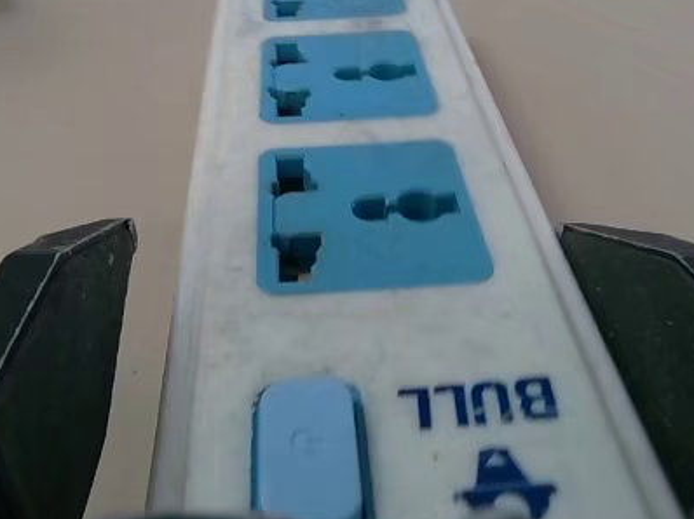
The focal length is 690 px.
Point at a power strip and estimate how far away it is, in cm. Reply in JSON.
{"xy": [389, 368], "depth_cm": 7.8}
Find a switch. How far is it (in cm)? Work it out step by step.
Position in the image: (307, 471)
Edges: (253, 461), (361, 461)
Size in pixels = 361 − 253 = 108 px
True size ≈ 1.1 cm
Distance from the camera = focal length × true size ÷ size in pixels = 690 × 1.1 ÷ 108 = 7.0 cm
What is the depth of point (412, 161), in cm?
10.7
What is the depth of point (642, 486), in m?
0.072
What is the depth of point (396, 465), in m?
0.069
